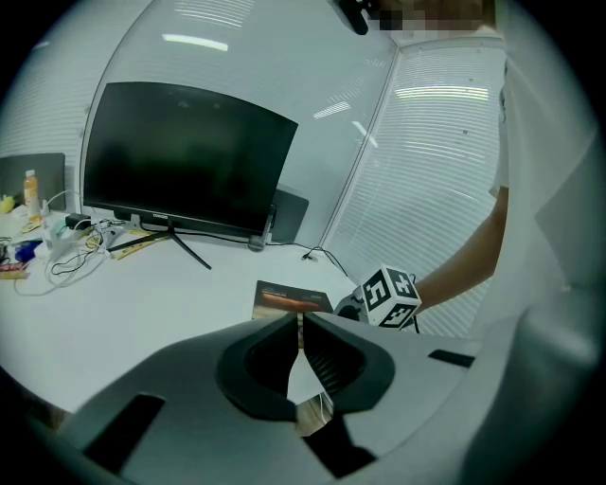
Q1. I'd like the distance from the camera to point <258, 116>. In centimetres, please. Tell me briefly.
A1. 30.0cm.

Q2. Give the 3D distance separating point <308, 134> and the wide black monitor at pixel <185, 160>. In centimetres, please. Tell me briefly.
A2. About 51.9cm.

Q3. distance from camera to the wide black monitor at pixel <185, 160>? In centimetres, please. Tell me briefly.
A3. The camera is 27.4cm from the wide black monitor at pixel <185, 160>.

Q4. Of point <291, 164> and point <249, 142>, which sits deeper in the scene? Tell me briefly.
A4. Farther: point <291, 164>

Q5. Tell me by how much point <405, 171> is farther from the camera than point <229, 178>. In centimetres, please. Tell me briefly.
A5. By about 17.8cm.

